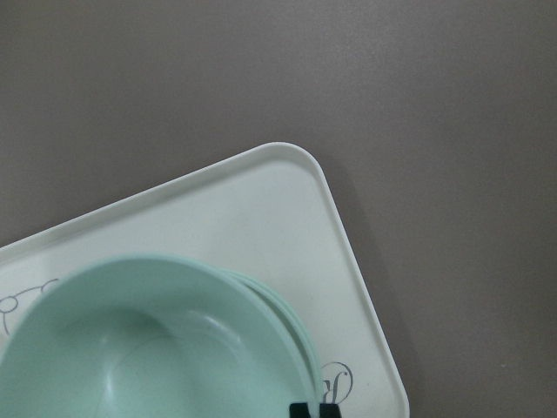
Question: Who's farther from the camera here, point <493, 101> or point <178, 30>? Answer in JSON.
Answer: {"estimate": "point <178, 30>"}

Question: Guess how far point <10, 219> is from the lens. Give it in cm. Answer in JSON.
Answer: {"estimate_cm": 32.5}

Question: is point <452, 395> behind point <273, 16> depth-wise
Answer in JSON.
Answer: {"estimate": false}

